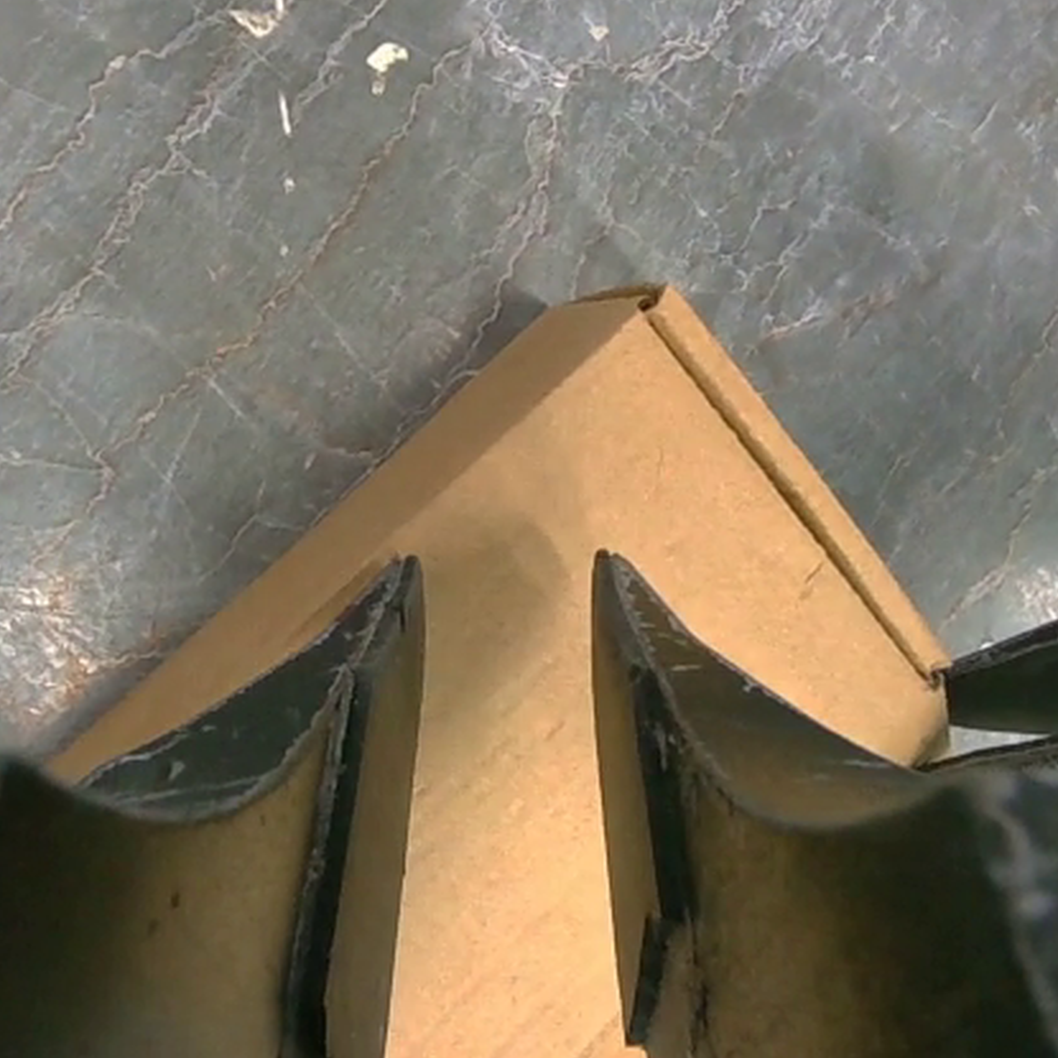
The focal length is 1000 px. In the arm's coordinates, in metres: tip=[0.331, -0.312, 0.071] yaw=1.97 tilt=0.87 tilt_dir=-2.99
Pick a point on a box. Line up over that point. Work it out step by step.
Box: pixel (613, 434)
Where the gripper would land: (486, 572)
Error right in the picture ≈ 0.021 m
Error up in the picture ≈ 0.022 m
Picture right, in the arm's axes = (cos(yaw), sin(yaw)) = (cos(1.97), sin(1.97)) = (-0.389, 0.921)
Picture up, in the arm's axes = (-sin(yaw), cos(yaw)) = (-0.921, -0.389)
Move = error right × picture right + error up × picture up = 0.021 × (-0.389, 0.921) + 0.022 × (-0.921, -0.389) = (-0.028, 0.011) m
New position = tip + move = (0.331, -0.312) + (-0.028, 0.011) = (0.303, -0.301) m
Distance to move = √((-0.028)² + 0.011²) = 0.030 m
Lined up already (within 0.02 m)? 0.030 ≥ 0.02, so no
